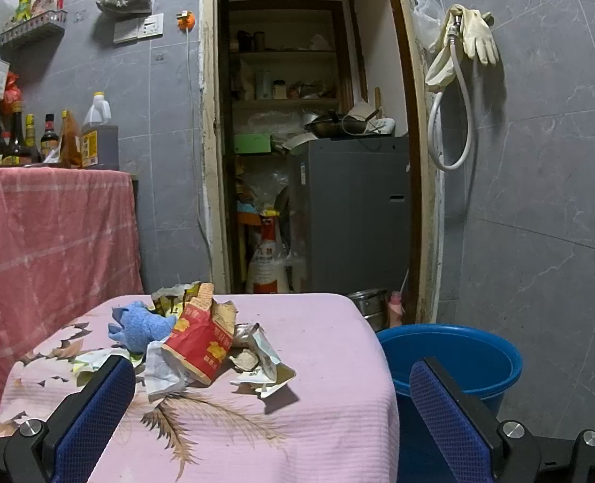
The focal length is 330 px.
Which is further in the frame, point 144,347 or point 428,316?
point 428,316

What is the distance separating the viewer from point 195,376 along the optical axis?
11.18 inches

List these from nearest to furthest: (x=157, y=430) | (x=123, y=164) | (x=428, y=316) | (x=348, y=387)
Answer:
(x=157, y=430) < (x=348, y=387) < (x=123, y=164) < (x=428, y=316)

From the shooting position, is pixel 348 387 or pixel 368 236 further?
pixel 368 236

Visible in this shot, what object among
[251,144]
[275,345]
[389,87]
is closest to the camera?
[275,345]

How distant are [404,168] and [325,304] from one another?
108.5 centimetres

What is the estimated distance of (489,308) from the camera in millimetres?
902

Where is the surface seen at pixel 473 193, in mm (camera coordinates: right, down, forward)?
(590, -166, 980)

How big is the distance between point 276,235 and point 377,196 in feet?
2.438

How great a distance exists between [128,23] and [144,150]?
0.463 m

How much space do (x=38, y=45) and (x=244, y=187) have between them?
4.760 feet

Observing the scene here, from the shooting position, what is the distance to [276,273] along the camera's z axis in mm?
1942

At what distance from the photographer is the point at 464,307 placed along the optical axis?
1049 millimetres

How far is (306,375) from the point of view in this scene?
311 millimetres

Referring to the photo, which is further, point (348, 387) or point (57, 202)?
point (57, 202)

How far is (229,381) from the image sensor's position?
29.8 cm

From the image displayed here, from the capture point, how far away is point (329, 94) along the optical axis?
2198mm

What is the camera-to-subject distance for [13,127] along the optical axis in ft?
2.079

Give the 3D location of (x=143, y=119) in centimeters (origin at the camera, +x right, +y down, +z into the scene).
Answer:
(-46.1, -38.1, 87.8)

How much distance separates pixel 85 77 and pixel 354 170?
110.6cm

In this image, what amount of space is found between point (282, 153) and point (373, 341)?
1.866 m

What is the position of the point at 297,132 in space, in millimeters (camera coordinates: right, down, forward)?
(10, -733, 2144)

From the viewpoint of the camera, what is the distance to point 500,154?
817 millimetres
